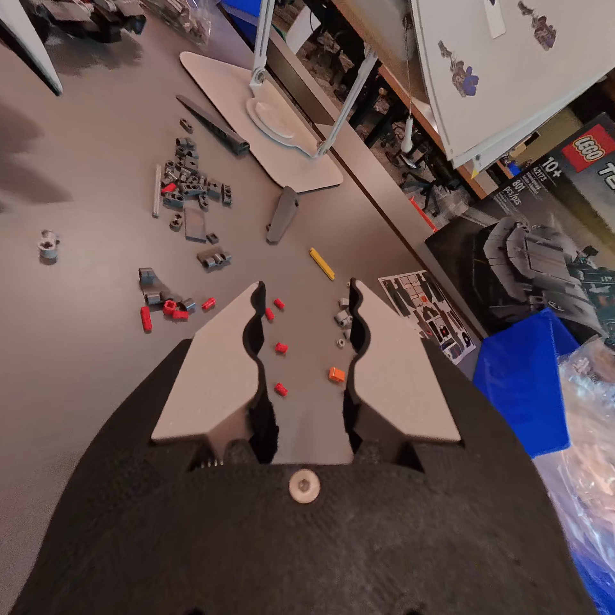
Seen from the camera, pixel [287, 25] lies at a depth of 281cm.
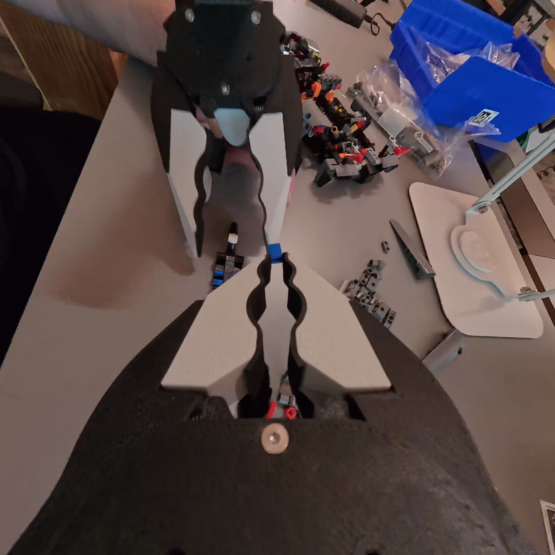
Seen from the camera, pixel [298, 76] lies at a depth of 30cm.
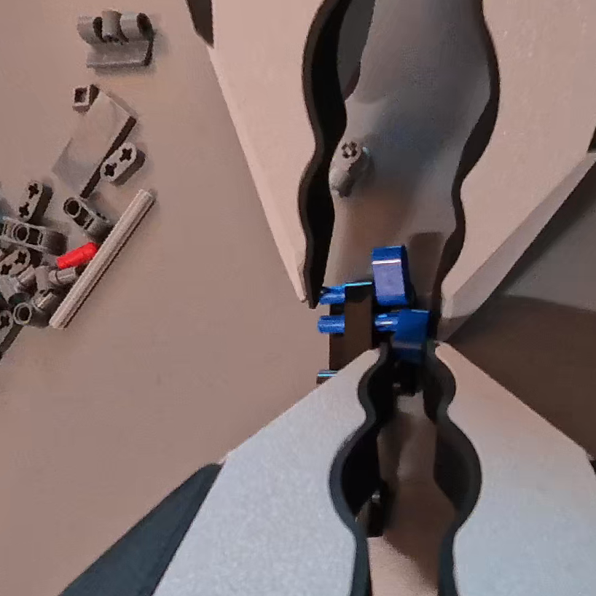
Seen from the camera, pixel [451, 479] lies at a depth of 10cm.
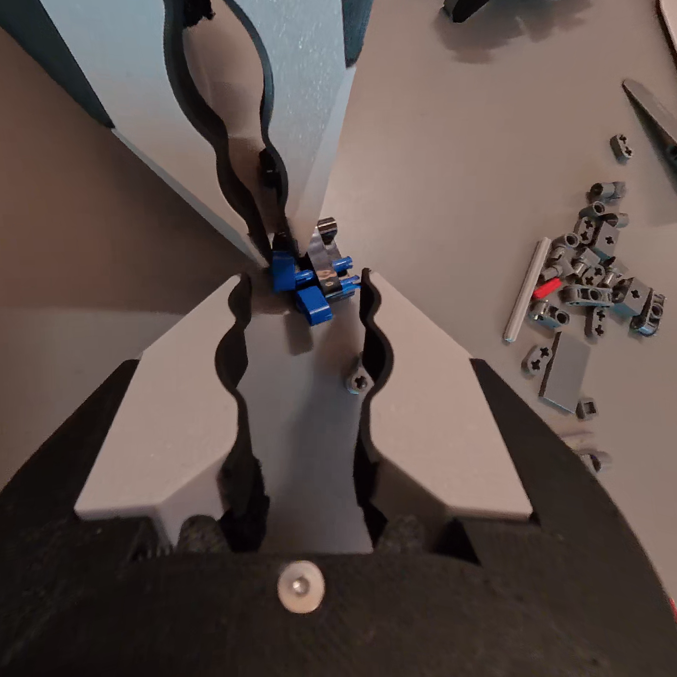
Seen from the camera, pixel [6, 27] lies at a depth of 8cm.
